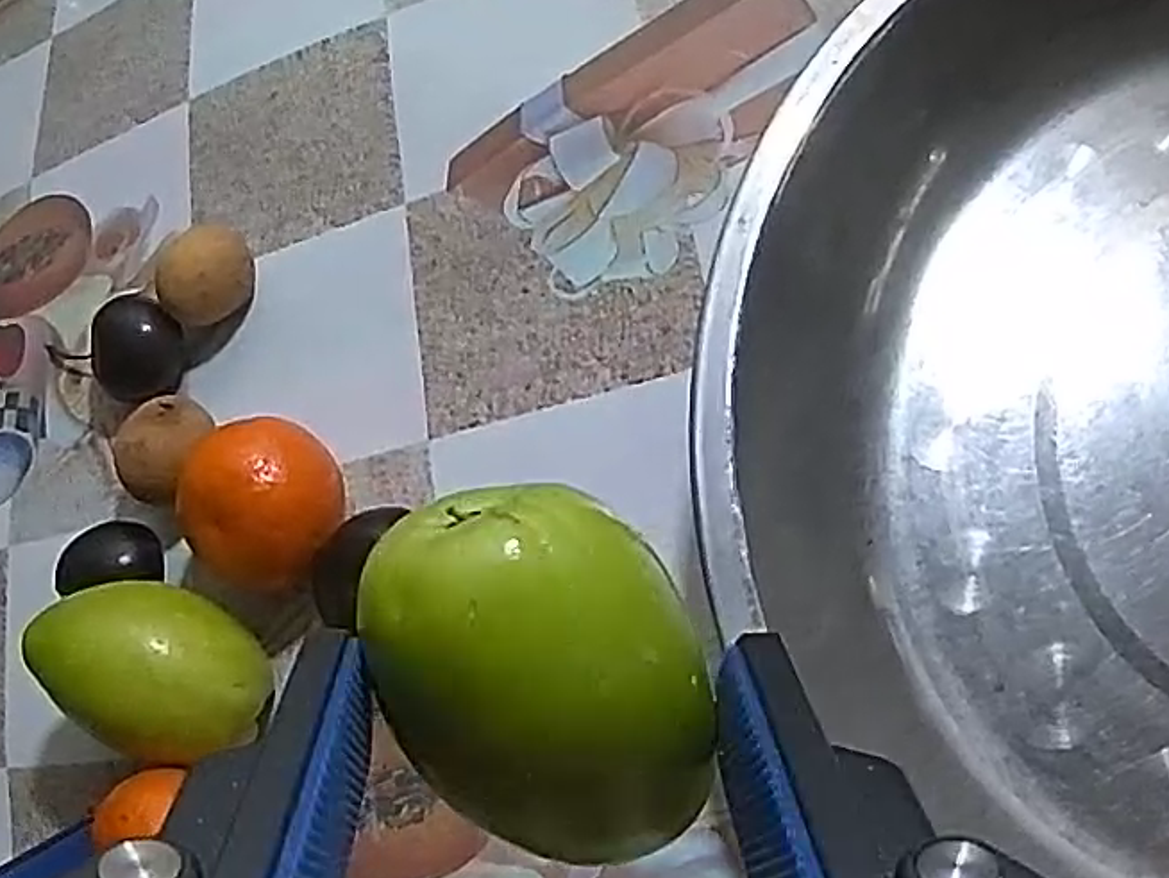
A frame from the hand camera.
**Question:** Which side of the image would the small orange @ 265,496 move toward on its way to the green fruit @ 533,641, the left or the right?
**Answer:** Right

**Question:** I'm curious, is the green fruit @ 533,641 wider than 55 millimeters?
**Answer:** No

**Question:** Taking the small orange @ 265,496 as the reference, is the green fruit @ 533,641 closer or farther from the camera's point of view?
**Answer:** Closer

